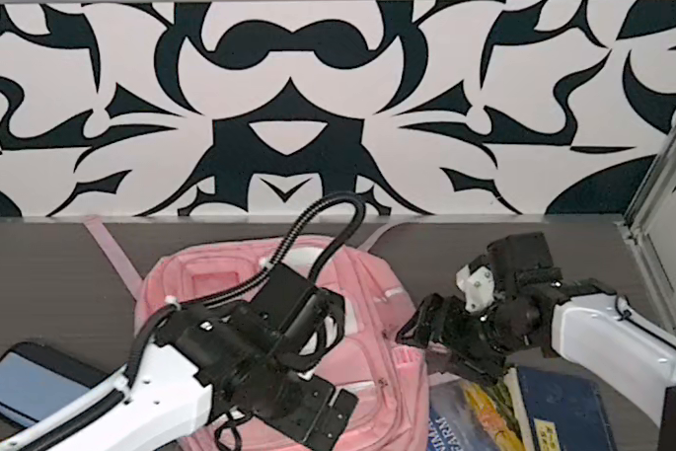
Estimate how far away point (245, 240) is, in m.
1.141
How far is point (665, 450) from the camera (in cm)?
54.1
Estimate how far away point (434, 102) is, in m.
1.123
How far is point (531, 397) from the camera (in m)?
0.983
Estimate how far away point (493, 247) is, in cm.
82.9
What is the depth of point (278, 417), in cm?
72.9
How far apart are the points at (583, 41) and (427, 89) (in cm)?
21.9
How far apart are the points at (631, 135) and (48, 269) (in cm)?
94.2
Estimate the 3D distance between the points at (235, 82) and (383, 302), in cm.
38.8
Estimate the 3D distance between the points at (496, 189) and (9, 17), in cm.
80.4
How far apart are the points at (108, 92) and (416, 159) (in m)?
0.496
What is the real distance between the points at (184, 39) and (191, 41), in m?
0.011
